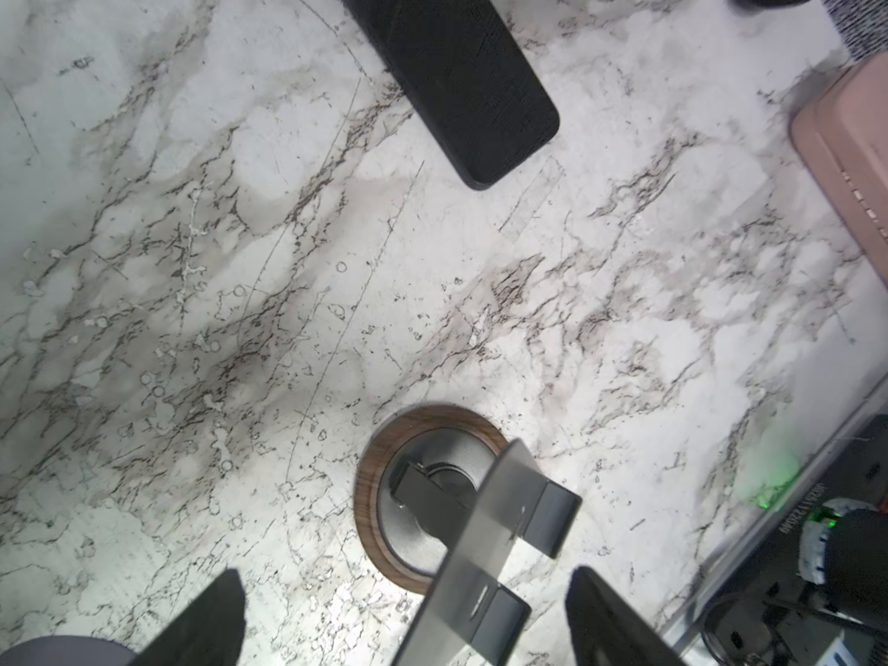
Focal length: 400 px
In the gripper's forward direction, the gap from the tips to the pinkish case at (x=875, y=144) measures 8.6 in.
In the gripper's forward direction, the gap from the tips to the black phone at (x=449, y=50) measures 8.3 in.
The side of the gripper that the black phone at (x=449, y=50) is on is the right.
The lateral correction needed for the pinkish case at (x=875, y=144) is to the right.
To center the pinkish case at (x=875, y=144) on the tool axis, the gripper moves 11.9 in to the right and 3.6 in up.
